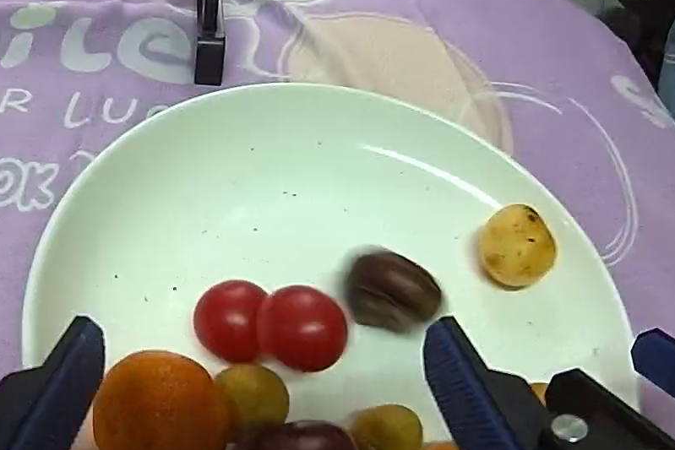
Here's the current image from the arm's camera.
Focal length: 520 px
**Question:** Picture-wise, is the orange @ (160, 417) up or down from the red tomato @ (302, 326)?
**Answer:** down

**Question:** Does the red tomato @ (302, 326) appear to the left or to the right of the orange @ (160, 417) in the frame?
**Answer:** right

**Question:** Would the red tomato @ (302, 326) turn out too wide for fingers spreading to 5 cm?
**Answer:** No.

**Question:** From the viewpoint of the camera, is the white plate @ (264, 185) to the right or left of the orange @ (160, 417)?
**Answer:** right

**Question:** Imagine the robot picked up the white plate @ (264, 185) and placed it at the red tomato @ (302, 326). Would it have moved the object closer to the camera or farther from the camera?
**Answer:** closer

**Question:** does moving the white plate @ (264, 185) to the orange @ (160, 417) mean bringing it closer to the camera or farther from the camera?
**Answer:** closer

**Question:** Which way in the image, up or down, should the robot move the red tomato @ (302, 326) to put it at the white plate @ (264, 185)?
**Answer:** up

